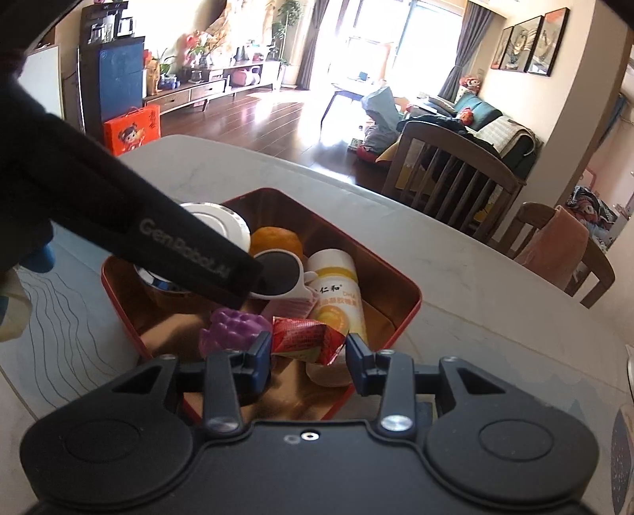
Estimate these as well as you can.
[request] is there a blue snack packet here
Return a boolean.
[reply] False
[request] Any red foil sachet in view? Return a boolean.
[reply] True
